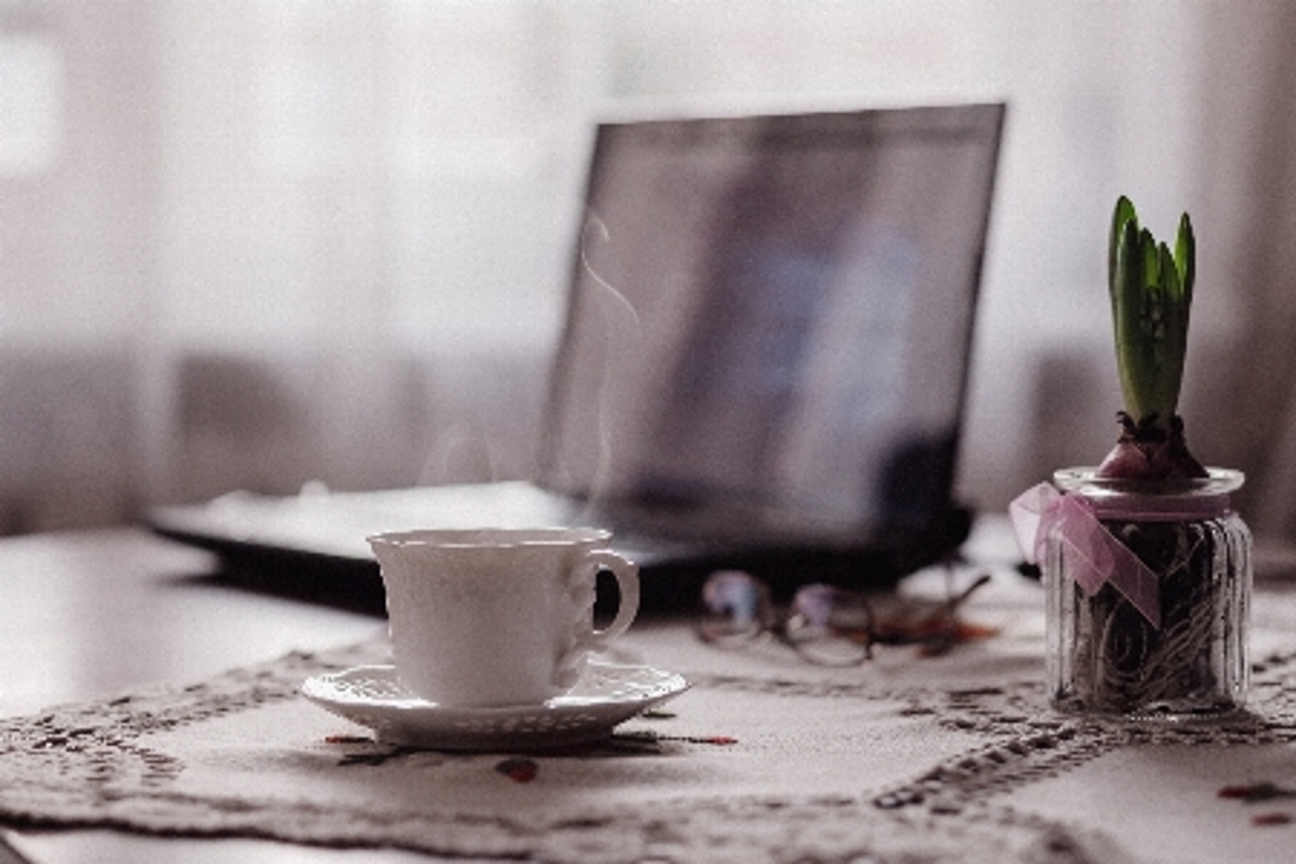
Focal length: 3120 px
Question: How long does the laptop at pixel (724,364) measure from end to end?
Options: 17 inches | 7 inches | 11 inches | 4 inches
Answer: 17 inches

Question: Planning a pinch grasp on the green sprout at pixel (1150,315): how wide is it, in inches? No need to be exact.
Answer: 1 inch.

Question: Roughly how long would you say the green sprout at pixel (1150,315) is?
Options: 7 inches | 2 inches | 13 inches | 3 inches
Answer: 3 inches

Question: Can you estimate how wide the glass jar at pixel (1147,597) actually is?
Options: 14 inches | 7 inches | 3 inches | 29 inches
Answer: 3 inches

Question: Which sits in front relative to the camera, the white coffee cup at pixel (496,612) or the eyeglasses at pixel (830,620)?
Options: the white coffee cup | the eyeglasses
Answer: the white coffee cup

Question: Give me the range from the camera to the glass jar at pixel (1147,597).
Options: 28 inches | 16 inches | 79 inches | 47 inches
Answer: 47 inches

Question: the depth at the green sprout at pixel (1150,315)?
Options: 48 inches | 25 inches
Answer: 48 inches

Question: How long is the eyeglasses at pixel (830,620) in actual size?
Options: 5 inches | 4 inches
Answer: 5 inches

